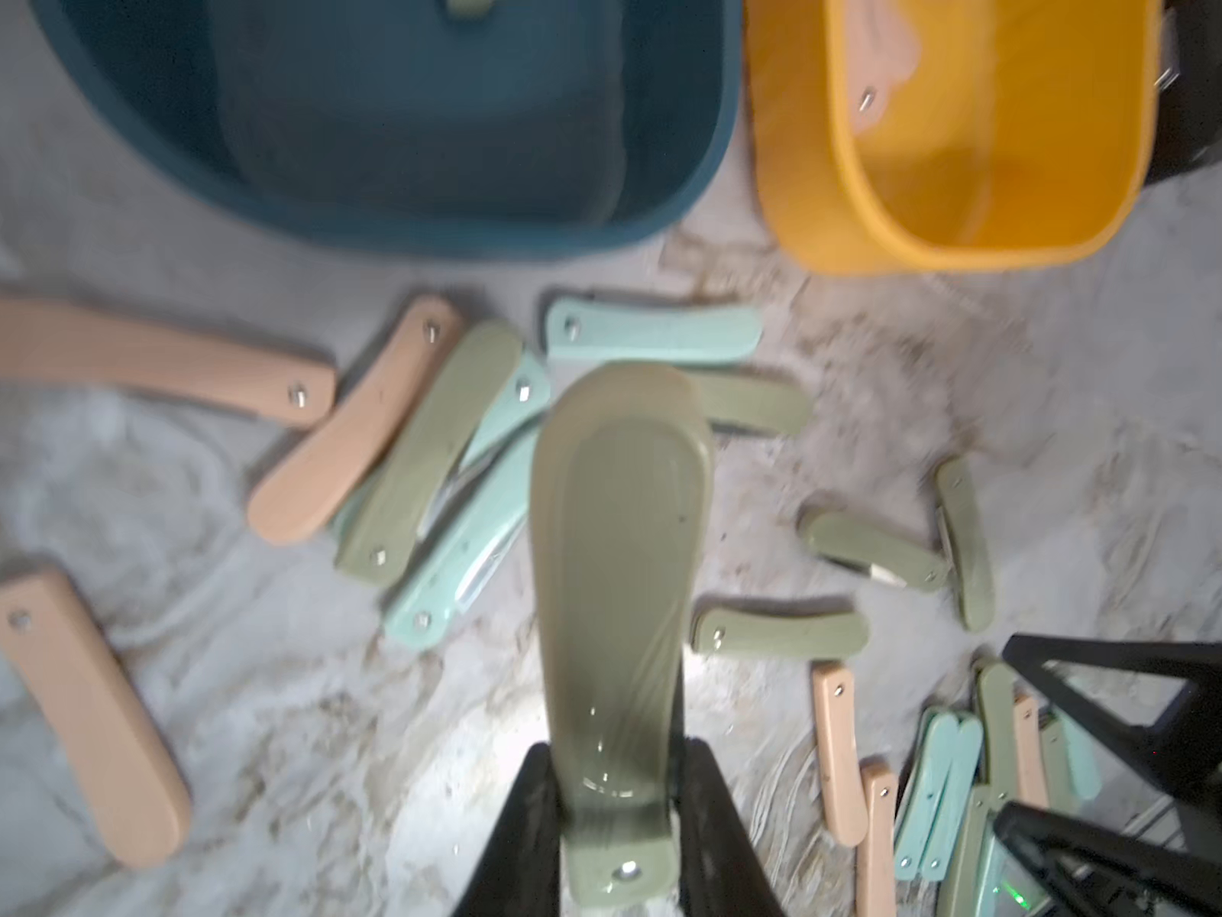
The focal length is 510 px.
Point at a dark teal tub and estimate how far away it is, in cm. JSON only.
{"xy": [530, 131], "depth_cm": 19.1}
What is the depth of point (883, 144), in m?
0.244
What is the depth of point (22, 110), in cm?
14.9
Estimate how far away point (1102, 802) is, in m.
0.372
